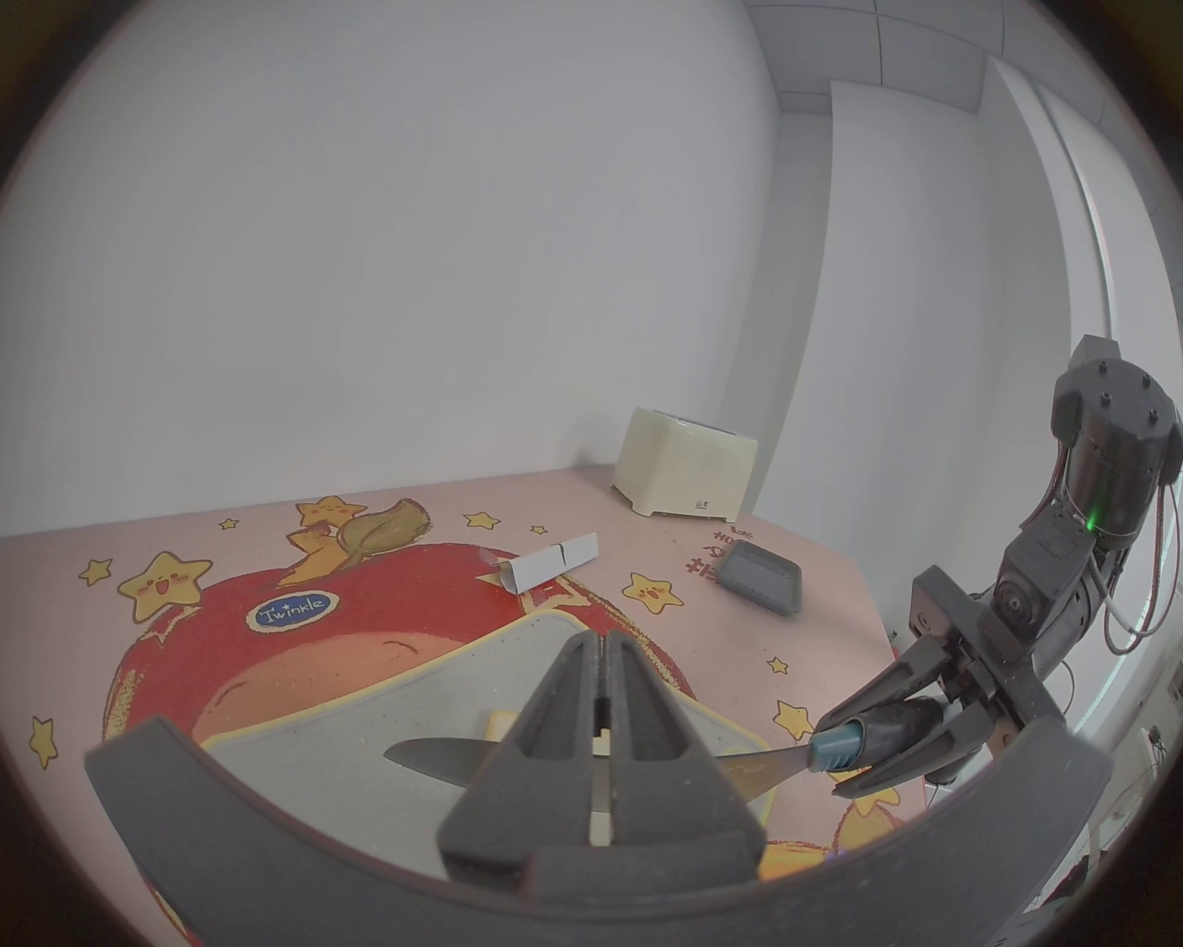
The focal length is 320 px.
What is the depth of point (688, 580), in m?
0.339
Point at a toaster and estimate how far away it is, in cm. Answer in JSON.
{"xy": [684, 462], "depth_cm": 48.6}
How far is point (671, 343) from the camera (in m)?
0.825
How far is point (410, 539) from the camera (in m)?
0.278
